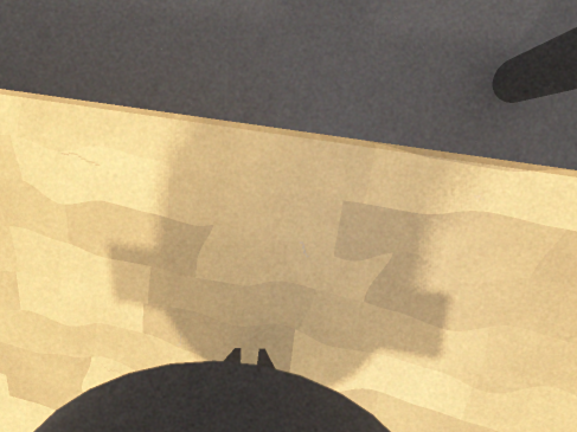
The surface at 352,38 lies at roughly 67 centimetres from the camera.
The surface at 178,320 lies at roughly 13 centimetres from the camera.
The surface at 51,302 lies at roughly 13 centimetres from the camera.
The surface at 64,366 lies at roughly 14 centimetres from the camera.
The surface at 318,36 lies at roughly 68 centimetres from the camera.
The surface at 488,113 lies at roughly 67 centimetres from the camera.
